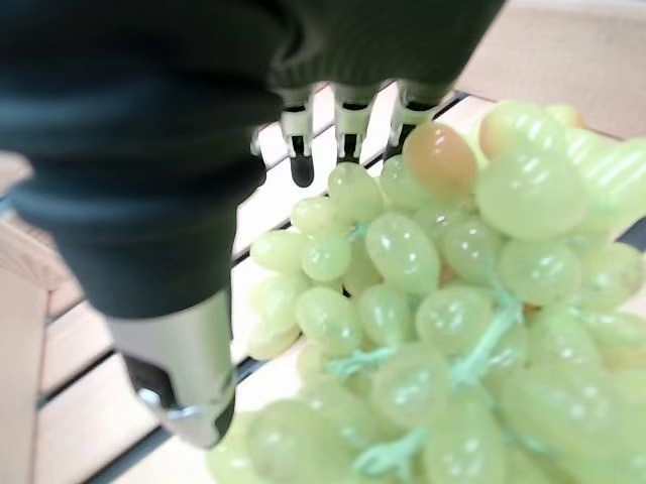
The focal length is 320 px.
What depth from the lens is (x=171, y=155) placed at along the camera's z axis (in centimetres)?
4.6

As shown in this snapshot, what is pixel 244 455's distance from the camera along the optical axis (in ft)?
0.368

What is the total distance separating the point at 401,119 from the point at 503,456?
0.380 ft

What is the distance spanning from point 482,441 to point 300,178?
128mm

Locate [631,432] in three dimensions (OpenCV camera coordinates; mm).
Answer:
(89, 48, 85)

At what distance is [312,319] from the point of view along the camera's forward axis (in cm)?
12.9

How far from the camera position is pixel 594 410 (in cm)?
8.5

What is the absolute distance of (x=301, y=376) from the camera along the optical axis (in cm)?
13.8

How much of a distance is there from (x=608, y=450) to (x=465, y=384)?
37 millimetres

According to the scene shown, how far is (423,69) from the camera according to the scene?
0.250 feet

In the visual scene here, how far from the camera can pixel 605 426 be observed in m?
0.083

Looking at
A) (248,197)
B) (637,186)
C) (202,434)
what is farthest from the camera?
(637,186)

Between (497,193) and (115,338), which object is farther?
(497,193)

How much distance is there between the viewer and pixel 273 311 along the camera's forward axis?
15.2 cm

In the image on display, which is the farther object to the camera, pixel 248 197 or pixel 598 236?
pixel 598 236

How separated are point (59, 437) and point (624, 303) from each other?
0.278 meters

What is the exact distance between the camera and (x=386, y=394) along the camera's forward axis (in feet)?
0.333

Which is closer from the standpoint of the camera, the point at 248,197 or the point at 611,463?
the point at 248,197

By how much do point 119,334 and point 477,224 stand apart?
0.110 m

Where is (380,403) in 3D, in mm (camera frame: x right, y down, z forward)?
(23, 47, 102)

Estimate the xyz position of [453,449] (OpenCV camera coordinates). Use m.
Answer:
(0.042, 0.056, 0.093)

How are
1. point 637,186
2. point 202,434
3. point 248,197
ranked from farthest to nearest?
point 637,186
point 202,434
point 248,197

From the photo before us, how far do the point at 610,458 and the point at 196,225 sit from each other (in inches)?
4.88
